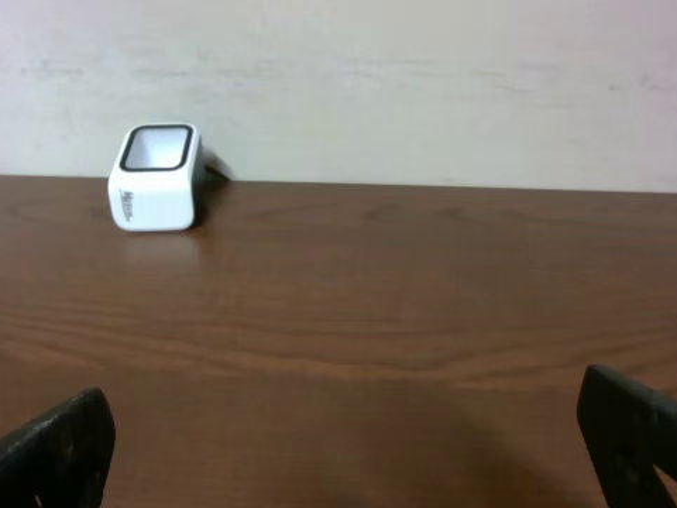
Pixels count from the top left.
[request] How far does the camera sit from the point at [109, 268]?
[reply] 43.7 centimetres.
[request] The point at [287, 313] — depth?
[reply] 38.1 centimetres.
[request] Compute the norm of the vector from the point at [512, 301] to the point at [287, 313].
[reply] 19.3 centimetres.
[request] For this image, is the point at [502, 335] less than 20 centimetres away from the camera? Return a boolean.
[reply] False
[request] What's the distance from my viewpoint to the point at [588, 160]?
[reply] 56.6 centimetres.
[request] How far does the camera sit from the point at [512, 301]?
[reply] 39.4 centimetres.
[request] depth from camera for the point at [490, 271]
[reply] 43.4 centimetres.
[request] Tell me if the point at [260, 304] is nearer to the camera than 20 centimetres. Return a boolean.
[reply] False
